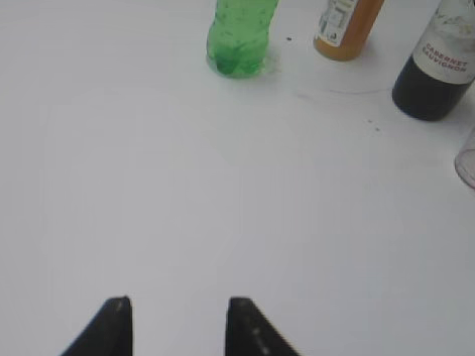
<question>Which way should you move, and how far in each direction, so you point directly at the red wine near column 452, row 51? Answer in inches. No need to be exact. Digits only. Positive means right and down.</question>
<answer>+8, -2</answer>
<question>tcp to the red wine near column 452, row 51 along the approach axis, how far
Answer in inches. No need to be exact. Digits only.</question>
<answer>12</answer>
